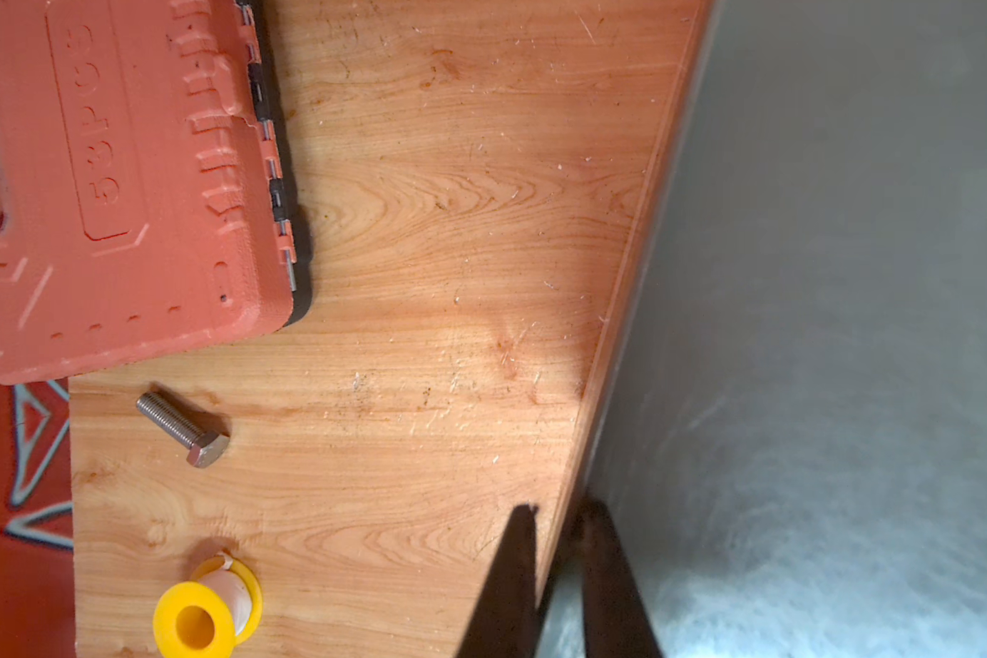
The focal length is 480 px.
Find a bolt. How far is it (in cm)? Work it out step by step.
Position in the image: (206, 444)
Edge pixels: (136, 405), (218, 457)
Size in the image = √((218 − 136)² + (457 − 405)²) = 97 px
Actual size ≈ 6.5 cm
Depth = focal length × actual size / size in the image = 480 × 6.5 / 97 = 32.2 cm
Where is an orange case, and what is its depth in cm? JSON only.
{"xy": [92, 41], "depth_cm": 27.0}
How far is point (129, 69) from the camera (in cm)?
26.8
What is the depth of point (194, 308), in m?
0.267
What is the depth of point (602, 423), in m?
0.093
